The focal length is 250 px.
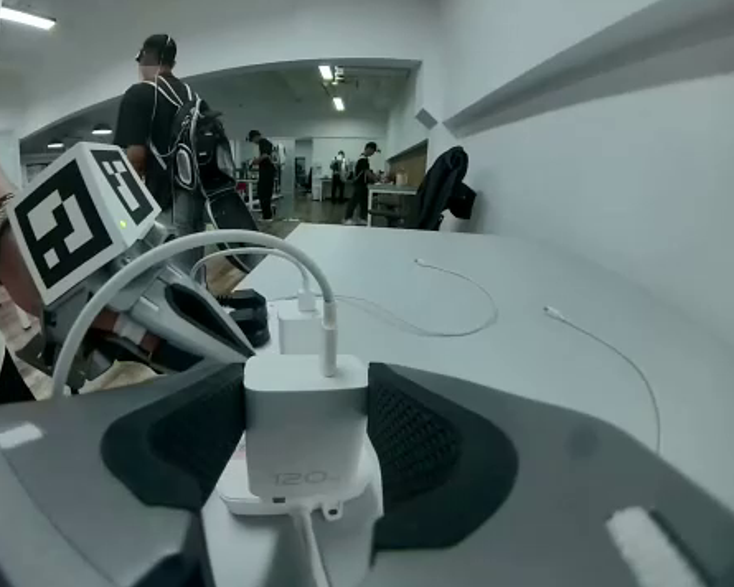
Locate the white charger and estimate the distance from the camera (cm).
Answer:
[305,419], 10.0 cm

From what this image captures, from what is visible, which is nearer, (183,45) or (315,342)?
(315,342)

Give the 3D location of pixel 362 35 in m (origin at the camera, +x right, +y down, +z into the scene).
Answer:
(0.104, -2.602, 1.746)

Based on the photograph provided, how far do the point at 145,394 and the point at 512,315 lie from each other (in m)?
0.464

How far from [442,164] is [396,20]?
1.897 meters

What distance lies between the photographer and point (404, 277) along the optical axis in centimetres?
51.9

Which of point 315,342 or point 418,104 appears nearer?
point 315,342

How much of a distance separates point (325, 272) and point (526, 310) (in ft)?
1.244

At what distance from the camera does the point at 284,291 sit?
41.5 centimetres

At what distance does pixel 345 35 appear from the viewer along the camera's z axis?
68.30 inches

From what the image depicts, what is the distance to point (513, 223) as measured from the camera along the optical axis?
4.677 ft

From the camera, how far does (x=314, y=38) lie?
5.658ft

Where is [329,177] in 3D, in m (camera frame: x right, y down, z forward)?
(-0.716, -2.363, 4.653)

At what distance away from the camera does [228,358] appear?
16.1cm

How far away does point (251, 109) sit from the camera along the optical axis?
12.184 ft

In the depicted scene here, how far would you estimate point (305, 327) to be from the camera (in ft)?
0.619

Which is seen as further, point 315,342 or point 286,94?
point 286,94

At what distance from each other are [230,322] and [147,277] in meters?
0.083
